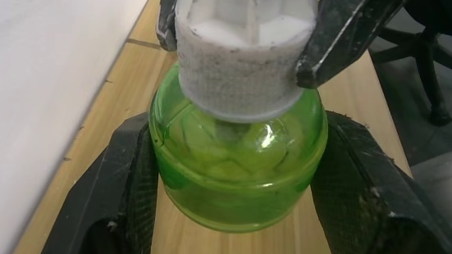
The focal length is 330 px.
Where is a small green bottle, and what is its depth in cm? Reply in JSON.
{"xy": [235, 176], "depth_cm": 6.5}
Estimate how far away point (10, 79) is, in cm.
22.1
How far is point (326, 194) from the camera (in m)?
0.074
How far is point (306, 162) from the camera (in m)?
0.069
